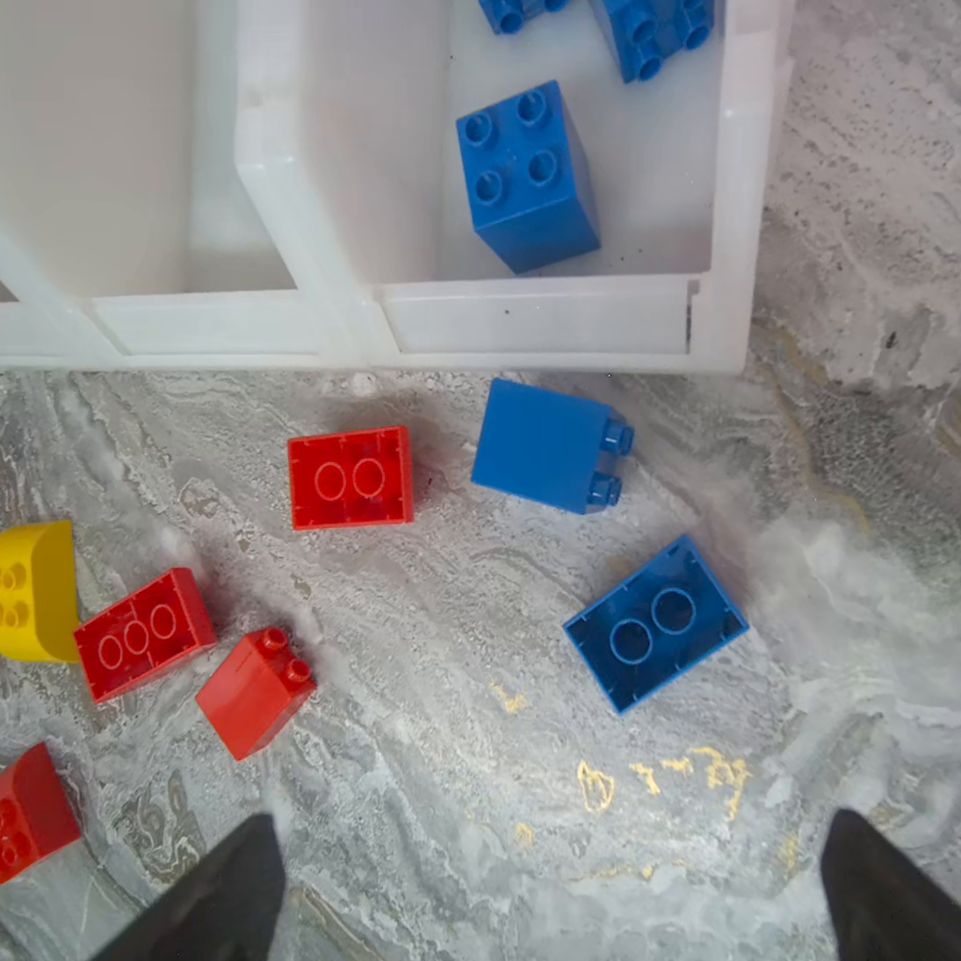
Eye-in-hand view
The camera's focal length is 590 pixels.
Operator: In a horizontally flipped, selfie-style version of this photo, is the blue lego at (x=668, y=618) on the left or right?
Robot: Left
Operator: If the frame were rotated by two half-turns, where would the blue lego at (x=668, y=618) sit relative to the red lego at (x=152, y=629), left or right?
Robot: Right
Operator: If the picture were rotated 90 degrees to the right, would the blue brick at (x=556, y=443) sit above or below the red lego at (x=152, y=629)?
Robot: Below
